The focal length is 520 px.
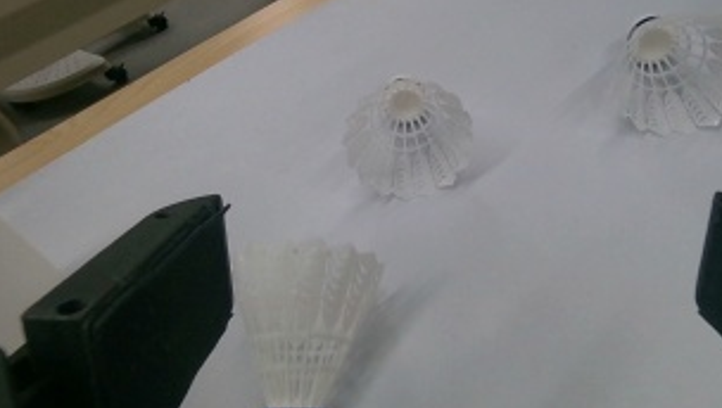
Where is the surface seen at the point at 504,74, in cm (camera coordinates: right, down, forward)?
(9.0, -8.1, 31.2)

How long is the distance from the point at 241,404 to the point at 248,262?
0.062 m

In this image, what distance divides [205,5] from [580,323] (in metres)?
2.206

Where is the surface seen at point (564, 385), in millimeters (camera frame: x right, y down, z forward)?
(75, 67, 185)

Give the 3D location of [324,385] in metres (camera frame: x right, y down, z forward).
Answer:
(-0.013, 0.069, 0.199)

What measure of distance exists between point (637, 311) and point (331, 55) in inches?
10.85

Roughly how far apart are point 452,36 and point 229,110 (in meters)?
0.166

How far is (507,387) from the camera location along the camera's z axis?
0.191m

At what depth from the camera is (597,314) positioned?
198 millimetres

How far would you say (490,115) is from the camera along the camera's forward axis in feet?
0.954

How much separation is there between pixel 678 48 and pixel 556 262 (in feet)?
0.463

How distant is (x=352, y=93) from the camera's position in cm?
34.4

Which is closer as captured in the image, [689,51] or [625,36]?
[689,51]

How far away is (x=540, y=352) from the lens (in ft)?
0.642

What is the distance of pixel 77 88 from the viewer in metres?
1.832

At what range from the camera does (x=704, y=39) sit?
0.780 feet

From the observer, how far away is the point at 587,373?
18.5 centimetres

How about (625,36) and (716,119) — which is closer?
(716,119)

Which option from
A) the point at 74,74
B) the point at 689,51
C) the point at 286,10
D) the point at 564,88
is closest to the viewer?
the point at 689,51

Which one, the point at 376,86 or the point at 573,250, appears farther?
the point at 376,86

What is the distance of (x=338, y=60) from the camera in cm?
37.7

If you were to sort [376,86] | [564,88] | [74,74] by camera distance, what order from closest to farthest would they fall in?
[564,88] < [376,86] < [74,74]

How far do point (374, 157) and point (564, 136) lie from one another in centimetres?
10.2
